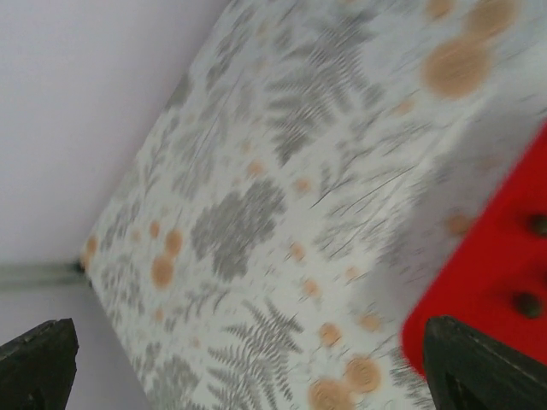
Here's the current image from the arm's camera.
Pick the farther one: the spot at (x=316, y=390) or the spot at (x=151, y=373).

spot at (x=151, y=373)

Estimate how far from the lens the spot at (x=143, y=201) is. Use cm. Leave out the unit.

47.5

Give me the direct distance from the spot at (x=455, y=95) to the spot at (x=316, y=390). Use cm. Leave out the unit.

26.8

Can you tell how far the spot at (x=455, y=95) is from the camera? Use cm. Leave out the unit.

29.2

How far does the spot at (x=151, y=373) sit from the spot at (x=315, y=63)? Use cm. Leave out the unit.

39.8

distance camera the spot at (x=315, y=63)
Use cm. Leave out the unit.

35.8

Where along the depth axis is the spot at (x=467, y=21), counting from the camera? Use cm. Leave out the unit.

29.2

